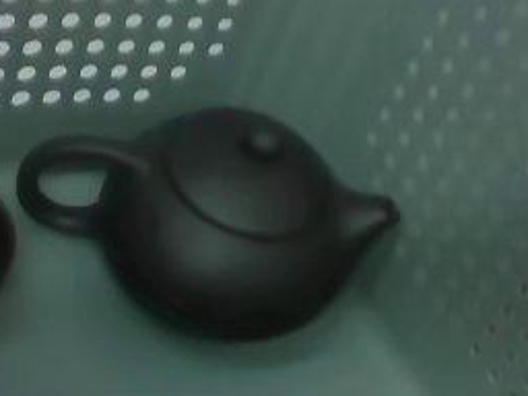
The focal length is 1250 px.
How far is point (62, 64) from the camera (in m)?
0.388
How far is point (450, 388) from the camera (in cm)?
39.5
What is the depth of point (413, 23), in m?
0.375
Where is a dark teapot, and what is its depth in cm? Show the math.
Pixel: (223, 223)
Endpoints: (109, 140), (331, 297)
Apparent size = √((331 - 109)² + (297 - 140)²) = 272 px
Real size ≈ 8.5 cm
Distance from the camera = focal length · real size / apparent size = 1250 · 8.5 / 272 = 39.1 cm
